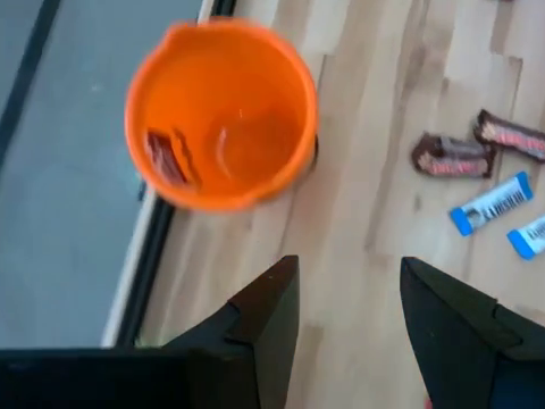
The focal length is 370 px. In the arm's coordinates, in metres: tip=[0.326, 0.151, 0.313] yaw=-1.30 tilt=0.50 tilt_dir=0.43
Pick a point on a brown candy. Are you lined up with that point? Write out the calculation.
Brown candy: at (500, 132)
Going straight down, the gripper lands at: (352, 264)
Gap right in the image ~ 0.166 m
Gap up in the image ~ 0.146 m
Image right, in the arm's axes = (cos(yaw), sin(yaw)) = (cos(-1.30), sin(-1.30)) = (0.267, -0.964)
Image up, in the arm's axes = (-sin(yaw), cos(yaw)) = (0.964, 0.267)
Move = gap right * image right + gap up * image up = 0.166 * (0.267, -0.964) + 0.146 * (0.964, 0.267) = (0.185, -0.121) m
Goal = tip + move = (0.326, 0.151) + (0.185, -0.121) = (0.511, 0.030) m
Length of the move = sqrt(0.185**2 + (-0.121)**2) = 0.221 m
Lined up (within 0.02 m)? 0.221 >= 0.02, so no
